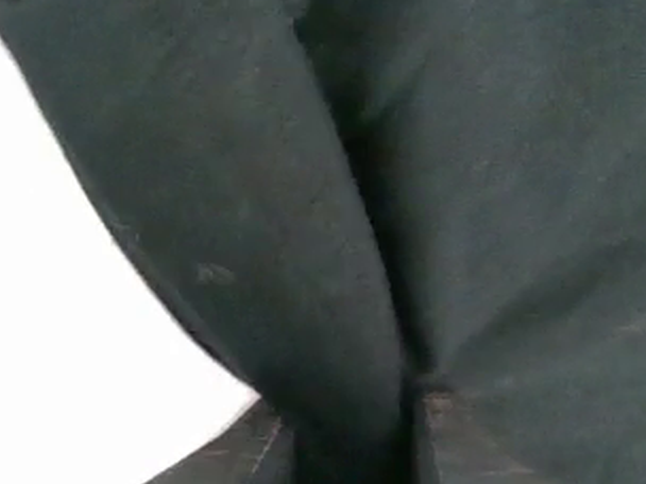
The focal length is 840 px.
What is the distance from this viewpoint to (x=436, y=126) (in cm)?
12.9

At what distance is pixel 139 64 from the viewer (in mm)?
108

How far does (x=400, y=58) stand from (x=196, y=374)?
63 millimetres

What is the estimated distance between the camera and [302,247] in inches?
4.57

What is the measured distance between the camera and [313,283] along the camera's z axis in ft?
0.384

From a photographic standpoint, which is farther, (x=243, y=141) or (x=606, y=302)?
(x=606, y=302)

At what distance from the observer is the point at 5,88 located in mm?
117

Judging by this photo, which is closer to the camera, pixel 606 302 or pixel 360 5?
pixel 360 5

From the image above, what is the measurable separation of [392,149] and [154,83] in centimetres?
3.8

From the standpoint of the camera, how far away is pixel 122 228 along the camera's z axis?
0.116 m

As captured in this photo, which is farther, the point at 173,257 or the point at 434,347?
the point at 434,347

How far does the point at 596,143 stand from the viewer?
14.0cm

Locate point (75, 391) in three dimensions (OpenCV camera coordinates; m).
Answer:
(-0.040, 0.025, 0.138)

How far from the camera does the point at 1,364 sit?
0.435 ft

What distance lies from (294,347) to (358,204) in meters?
0.023

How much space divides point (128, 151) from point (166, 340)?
0.132 feet

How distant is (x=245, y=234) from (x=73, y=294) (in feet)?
0.114

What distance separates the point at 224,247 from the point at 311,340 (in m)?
0.018

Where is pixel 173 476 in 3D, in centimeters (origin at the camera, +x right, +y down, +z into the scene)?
(-1.7, 2.7, 9.5)

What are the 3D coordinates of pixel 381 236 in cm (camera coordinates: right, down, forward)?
(0.9, -0.1, 13.2)

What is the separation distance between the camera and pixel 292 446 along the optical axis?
0.389 ft
